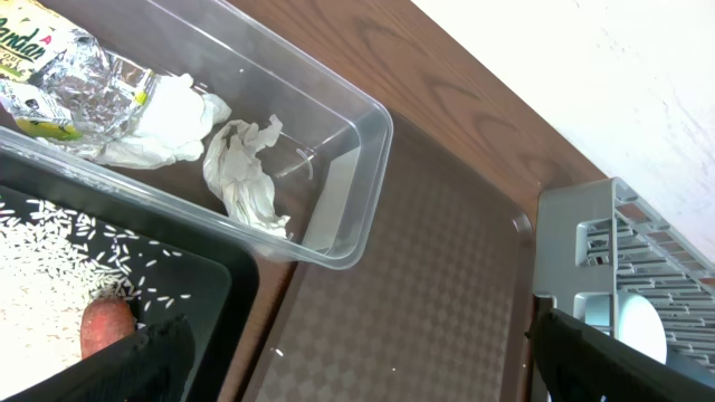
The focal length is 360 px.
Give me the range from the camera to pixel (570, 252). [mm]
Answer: 462 millimetres
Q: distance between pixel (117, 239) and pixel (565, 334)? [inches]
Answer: 10.6 inches
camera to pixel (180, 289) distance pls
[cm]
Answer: 26.1 centimetres
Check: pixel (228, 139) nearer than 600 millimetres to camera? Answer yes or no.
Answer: Yes
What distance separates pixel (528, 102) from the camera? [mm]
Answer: 577 millimetres
